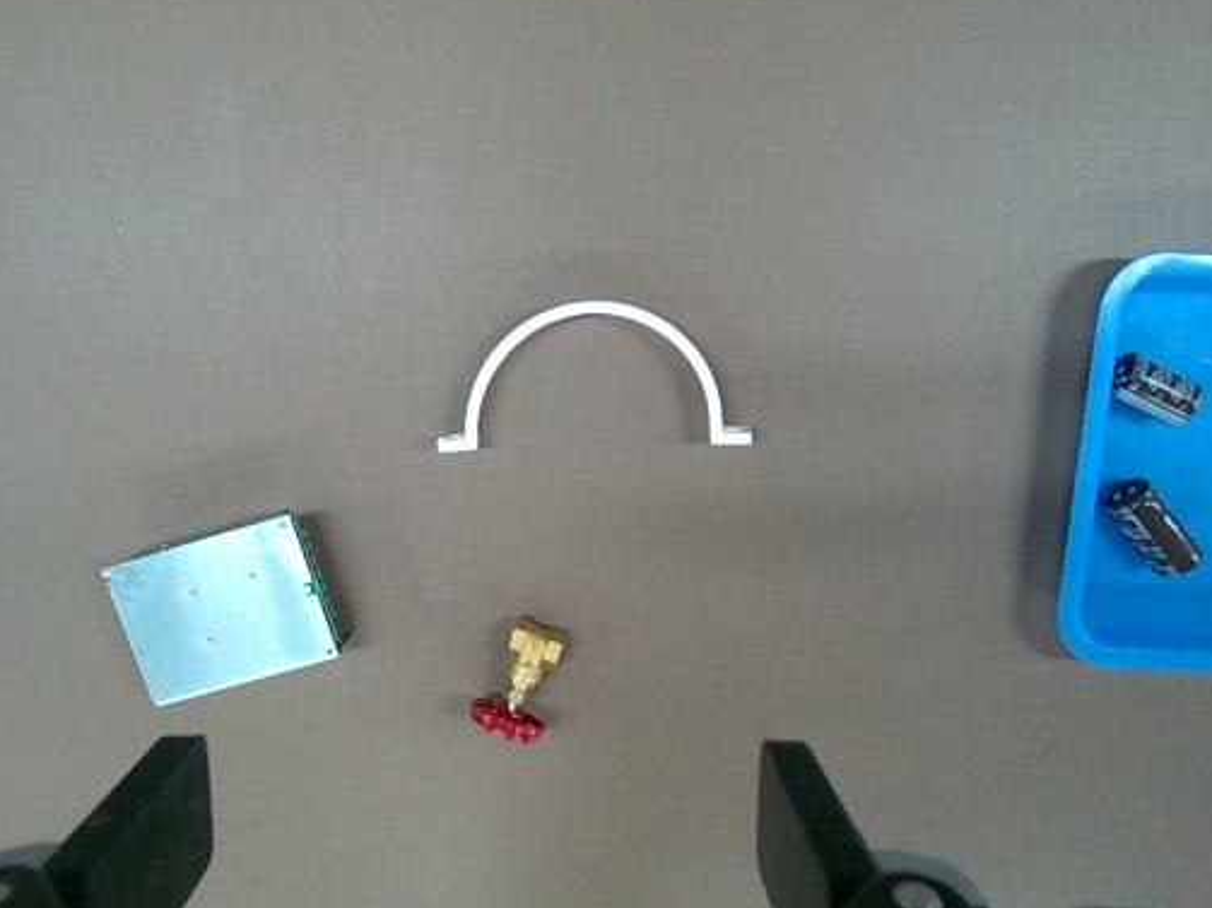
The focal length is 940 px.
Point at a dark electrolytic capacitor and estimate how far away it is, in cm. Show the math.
Position in the image: (1138, 506)
Opposite edges: (1119, 484), (1186, 572)
Size in pixels = √((1186 - 1119)² + (572 - 484)²) = 111 px
Real size ≈ 6.8 cm
Distance from the camera = focal length × real size / size in pixels = 940 × 6.8 / 111 = 57.6 cm
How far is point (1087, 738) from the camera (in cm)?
63.7
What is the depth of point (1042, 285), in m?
0.589
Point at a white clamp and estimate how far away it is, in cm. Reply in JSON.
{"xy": [719, 434], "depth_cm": 58.7}
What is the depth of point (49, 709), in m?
0.655
